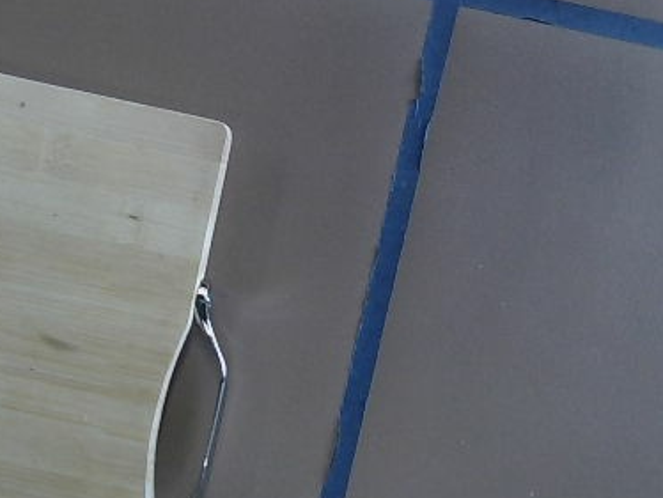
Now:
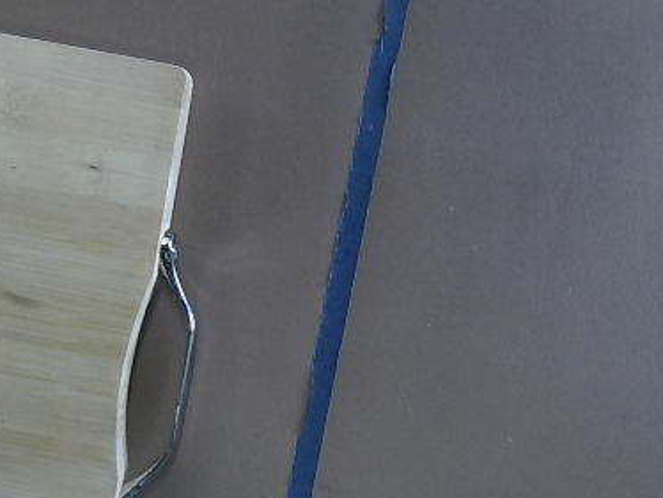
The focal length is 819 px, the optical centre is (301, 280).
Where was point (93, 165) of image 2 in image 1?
[133, 215]
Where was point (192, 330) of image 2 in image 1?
[223, 377]
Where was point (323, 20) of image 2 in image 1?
[361, 79]
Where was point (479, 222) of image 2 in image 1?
[507, 280]
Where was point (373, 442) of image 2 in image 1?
[396, 492]
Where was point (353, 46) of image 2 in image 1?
[389, 106]
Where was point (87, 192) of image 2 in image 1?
[126, 241]
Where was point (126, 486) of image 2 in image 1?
out of view
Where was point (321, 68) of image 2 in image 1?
[357, 126]
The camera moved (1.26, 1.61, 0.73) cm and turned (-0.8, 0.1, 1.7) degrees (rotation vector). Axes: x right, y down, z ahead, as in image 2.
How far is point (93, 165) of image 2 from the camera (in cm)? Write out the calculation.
In image 1: (133, 215)
Lens distortion: small
Corrected for the turn = (133, 215) rotated by (0.8, -0.1, -1.7) degrees = (129, 208)
Disparity in y = 208 - 165 = 43 px
Pixels from centre = 208 - 280 = -72 px
Depth = (focal length × move down - pixels from centre × move ahead) / disparity = (819 × 1.61 - (-72) × 0.73) / 43 = (1318.59 - (-52.56)) / 43 = 1371.15 / 43 = 31.9 cm
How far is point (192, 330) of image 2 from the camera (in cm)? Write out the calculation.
In image 1: (223, 377)
Lens distortion: small
Corrected for the turn = (223, 377) rotated by (0.8, -0.1, -1.7) degrees = (224, 368)
Disparity in y = 368 - 330 = 38 px
Pixels from centre = 368 - 280 = 88 px
Depth = (focal length × move down - pixels from centre × move ahead) / disparity = (819 × 1.61 - 88 × 0.73) / 38 = (1318.59 - 64.24) / 38 = 1254.35 / 38 = 33.0 cm
